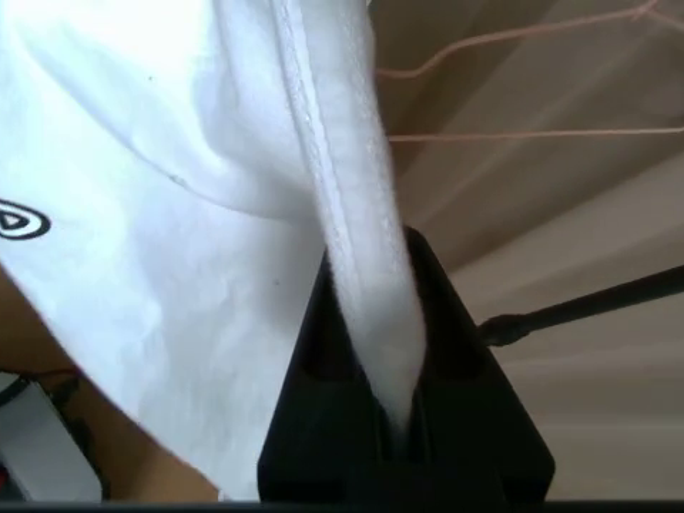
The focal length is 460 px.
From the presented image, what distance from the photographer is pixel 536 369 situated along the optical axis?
845 mm

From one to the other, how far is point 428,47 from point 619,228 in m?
0.339

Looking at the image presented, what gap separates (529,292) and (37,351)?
1017 millimetres

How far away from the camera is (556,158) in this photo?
578 mm

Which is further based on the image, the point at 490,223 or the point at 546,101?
the point at 490,223

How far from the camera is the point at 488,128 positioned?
0.630m

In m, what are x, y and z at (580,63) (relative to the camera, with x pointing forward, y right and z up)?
(0.490, 0.256, 0.208)

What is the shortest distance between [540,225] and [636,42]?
0.886ft

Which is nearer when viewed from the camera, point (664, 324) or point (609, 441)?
point (664, 324)

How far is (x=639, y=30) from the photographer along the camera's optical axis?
0.431 m

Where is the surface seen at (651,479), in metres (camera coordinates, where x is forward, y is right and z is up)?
(0.797, 0.543, -0.392)

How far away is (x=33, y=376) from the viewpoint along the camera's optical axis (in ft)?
2.650

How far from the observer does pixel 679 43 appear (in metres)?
0.415

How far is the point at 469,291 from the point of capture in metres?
0.855

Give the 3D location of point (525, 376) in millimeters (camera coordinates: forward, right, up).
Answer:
(878, 350, -231)

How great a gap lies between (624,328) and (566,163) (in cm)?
26.9

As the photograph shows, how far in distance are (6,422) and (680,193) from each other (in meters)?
1.026

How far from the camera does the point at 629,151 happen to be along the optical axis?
505 millimetres

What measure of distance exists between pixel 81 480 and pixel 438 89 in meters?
0.860

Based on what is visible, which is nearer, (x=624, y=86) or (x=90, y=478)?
(x=624, y=86)

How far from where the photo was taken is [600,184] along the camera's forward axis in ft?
1.810
